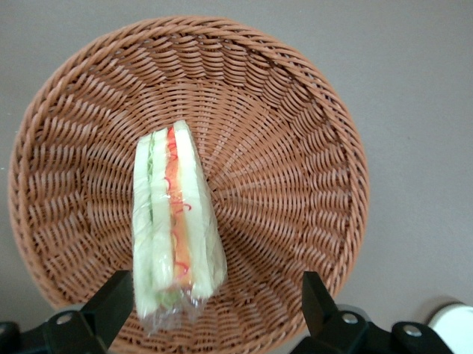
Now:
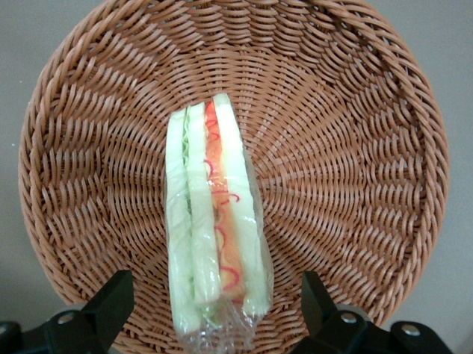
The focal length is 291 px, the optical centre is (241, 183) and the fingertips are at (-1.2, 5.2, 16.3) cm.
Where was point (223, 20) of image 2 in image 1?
[179, 60]
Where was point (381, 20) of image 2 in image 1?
[305, 60]
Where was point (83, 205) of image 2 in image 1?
[65, 218]
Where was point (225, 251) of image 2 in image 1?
[178, 250]
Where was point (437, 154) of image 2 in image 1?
[358, 165]
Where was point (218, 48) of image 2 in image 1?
[178, 81]
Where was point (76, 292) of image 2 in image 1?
[60, 294]
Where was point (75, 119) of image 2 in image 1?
[57, 146]
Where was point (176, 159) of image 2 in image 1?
[142, 177]
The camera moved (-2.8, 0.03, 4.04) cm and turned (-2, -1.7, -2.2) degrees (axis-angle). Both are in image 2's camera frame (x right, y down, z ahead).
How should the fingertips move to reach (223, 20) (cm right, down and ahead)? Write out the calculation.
In image 1: (179, 60)
Lens distortion: small
Without the rotation = (179, 60) rotated by (2, 1.7, 2.2) degrees = (192, 46)
Parallax in x = 192 - 223 = -31 px
Pixels from centre = 192 - 241 = -49 px
Depth = (focal length * move right - pixels from centre * move ahead) / parallax = (291 * (-2.8) - (-49) * 4.04) / (-31) = (-814.8 - (-197.96)) / (-31) = -616.84 / (-31) = 19.9 cm
Right of the camera = (x - centre x) * depth / focal length = (223 - 241) * 19.9 / 291 = -1.2 cm
Down from the camera = (y - centre y) * depth / focal length = (20 - 183) * 19.9 / 291 = -11.1 cm
From the fingertips = (right, down, depth) - fingertips = (-1.2, -11.1, 19.9) - (-1.2, 5.2, 16.3) = (0.0, -16.3, 3.6) cm
Would closing now pinch that exact spot? no
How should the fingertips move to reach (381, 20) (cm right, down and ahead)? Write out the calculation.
In image 1: (305, 60)
Lens distortion: small
Without the rotation = (305, 60) rotated by (2, 1.7, 2.2) degrees = (320, 50)
Parallax in x = 320 - 381 = -61 px
Pixels from centre = 320 - 241 = 79 px
Depth = (focal length * move right - pixels from centre * move ahead) / parallax = (291 * (-2.8) - 79 * 4.04) / (-61) = (-814.8 - 319.16) / (-61) = -1133.96 / (-61) = 18.6 cm
Right of the camera: about 9.0 cm
Down from the camera: about -10.6 cm
From the fingertips = (right, down, depth) - fingertips = (9.0, -10.6, 18.6) - (-1.2, 5.2, 16.3) = (10.2, -15.8, 2.3) cm
Would closing now pinch that exact spot? no
